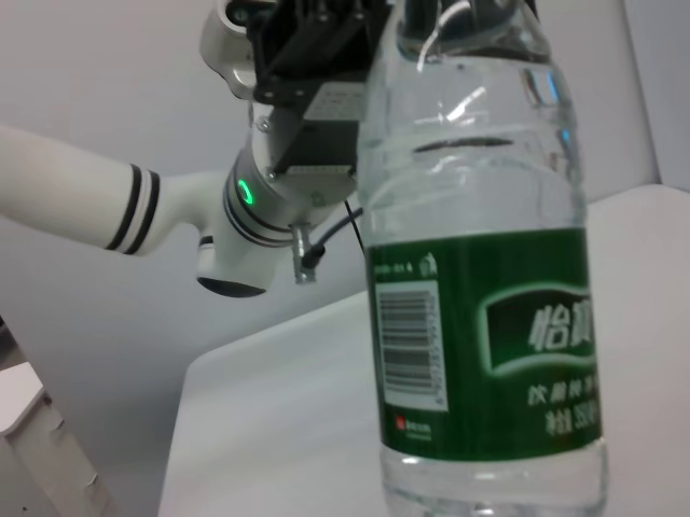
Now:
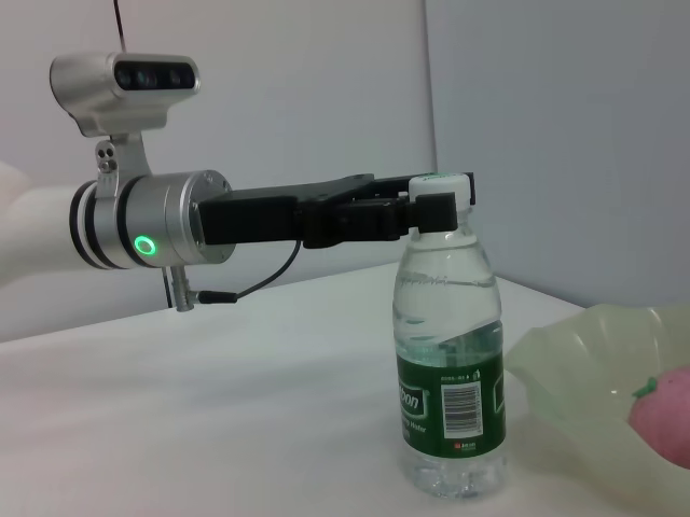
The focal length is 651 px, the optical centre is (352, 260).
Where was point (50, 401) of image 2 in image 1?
[290, 405]
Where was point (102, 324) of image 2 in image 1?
[320, 311]
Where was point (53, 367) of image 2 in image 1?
[287, 366]
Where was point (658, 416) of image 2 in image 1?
out of view
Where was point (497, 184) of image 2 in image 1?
out of view
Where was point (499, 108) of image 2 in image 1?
out of view
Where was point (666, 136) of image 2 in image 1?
out of view
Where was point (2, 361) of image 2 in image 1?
[244, 361]
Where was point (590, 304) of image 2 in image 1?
out of view
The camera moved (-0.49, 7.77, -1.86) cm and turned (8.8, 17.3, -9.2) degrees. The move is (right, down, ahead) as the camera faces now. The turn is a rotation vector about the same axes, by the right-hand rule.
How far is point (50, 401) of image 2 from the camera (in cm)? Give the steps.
Same point in image 1: (290, 405)
Lens distortion: small
With the camera's turn undone = (290, 405) rotated by (-8.8, -17.3, 9.2) degrees = (36, 502)
Parallax in y = 502 - 401 = 101 px
Pixels from centre = 502 - 260 = 242 px
Depth = (focal length * move down - pixels from centre * move ahead) / parallax = (651 * 7.77 - 242 * (-1.86)) / 101 = (5058.27 - (-450.12)) / 101 = 5508.39 / 101 = 54.5 cm
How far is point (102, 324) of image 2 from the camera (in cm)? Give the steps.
Same point in image 1: (320, 311)
Lens distortion: small
With the camera's turn undone = (320, 311) rotated by (-8.8, -17.3, 9.2) degrees = (93, 398)
Parallax in y = 398 - 324 = 74 px
Pixels from centre = 398 - 260 = 138 px
Depth = (focal length * move down - pixels from centre * move ahead) / parallax = (651 * 7.77 - 138 * (-1.86)) / 74 = (5058.27 - (-256.68)) / 74 = 5314.95 / 74 = 71.8 cm
